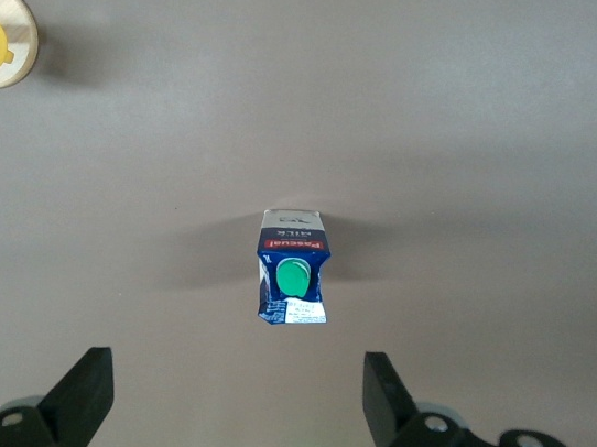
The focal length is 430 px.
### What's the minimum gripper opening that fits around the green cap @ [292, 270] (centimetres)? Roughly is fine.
3 centimetres.

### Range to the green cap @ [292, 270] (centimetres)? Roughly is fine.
40 centimetres.

